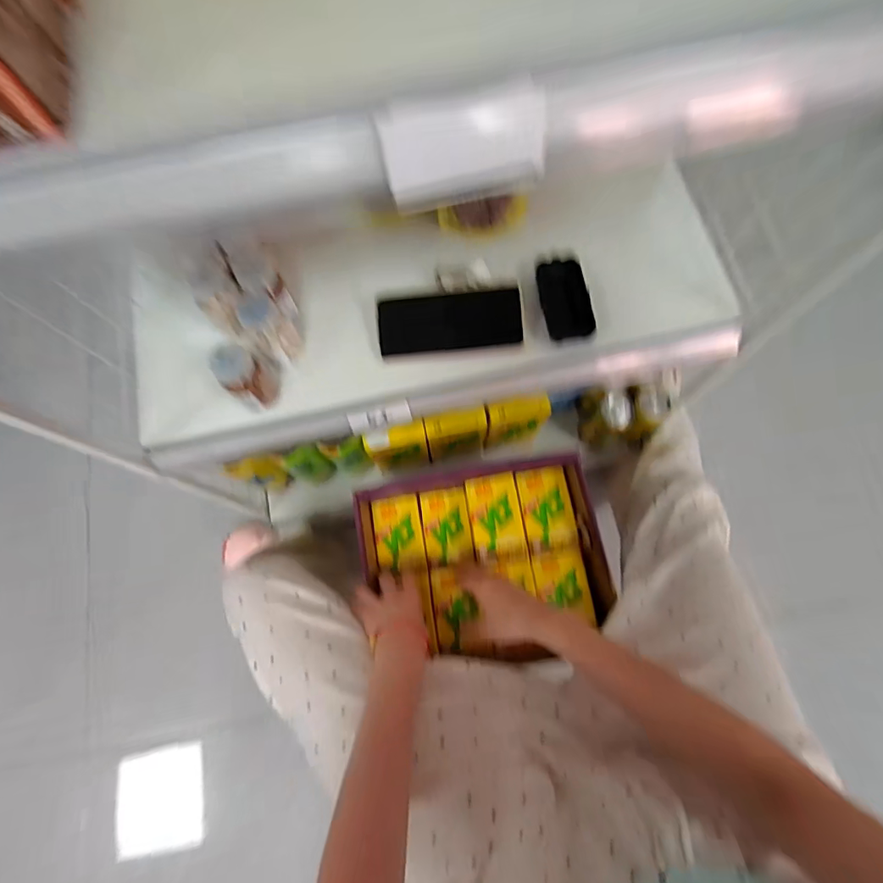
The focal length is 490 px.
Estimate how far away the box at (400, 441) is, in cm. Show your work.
Edge pixels: (366, 453), (427, 439)
True span ≈ 10.0 cm
Span in pixels = √((427 - 366)² + (453 - 439)²) = 63 px
Distance from the camera = focal length · true span / span in pixels = 490 · 10.0 / 63 = 77.8 cm
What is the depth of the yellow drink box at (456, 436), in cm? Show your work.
Edge pixels: (426, 440), (487, 423)
True span ≈ 10.3 cm
Span in pixels = √((487 - 426)² + (440 - 423)²) = 63 px
Distance from the camera = focal length · true span / span in pixels = 490 · 10.3 / 63 = 80.1 cm
